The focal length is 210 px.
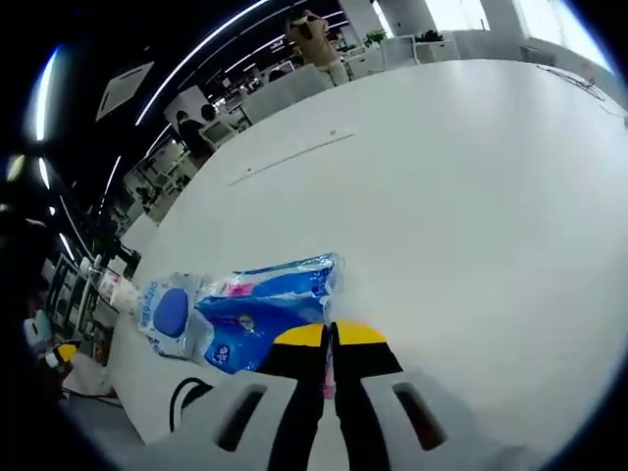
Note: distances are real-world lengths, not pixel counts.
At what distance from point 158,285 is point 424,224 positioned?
42.5 cm

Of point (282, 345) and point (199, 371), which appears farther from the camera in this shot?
point (199, 371)

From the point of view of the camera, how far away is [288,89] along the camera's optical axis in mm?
881

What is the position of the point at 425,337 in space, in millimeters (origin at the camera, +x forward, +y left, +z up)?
(118, -71, -74)

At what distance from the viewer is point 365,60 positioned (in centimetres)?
193.9

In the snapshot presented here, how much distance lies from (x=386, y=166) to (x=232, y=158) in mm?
617

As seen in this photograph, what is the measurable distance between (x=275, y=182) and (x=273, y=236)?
140 millimetres

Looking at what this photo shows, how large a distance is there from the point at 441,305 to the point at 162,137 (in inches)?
228.25

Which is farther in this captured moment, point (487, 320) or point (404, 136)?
point (404, 136)

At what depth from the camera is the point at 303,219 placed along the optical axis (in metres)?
0.256

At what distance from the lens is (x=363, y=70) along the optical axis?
202.4 centimetres

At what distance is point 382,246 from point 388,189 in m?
0.077

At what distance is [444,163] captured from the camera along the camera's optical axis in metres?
0.211

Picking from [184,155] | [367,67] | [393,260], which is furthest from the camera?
[184,155]

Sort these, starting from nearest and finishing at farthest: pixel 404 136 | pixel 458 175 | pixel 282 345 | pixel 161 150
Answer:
pixel 282 345 < pixel 458 175 < pixel 404 136 < pixel 161 150

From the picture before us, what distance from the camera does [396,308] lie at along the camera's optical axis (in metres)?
0.141

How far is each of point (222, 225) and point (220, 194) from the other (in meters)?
0.157

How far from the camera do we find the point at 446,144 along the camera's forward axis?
23.0 centimetres

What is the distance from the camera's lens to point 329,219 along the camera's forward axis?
0.775 ft

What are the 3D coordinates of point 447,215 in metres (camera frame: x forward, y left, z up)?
(0.169, -0.117, 0.014)

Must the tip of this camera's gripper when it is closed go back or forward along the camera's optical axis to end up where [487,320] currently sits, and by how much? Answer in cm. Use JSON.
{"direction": "back", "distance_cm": 2.7}

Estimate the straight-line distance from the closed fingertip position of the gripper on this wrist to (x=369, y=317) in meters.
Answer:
0.033

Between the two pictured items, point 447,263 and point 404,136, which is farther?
point 404,136

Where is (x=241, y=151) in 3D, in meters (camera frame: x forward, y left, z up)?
(0.668, 0.291, 0.282)

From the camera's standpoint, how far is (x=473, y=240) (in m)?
0.142

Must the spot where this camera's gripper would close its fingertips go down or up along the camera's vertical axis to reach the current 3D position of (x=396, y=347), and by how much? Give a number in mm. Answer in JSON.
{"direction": "down", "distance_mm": 27}

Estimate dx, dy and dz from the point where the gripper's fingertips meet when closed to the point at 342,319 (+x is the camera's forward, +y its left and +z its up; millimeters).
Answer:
(27, -5, -16)
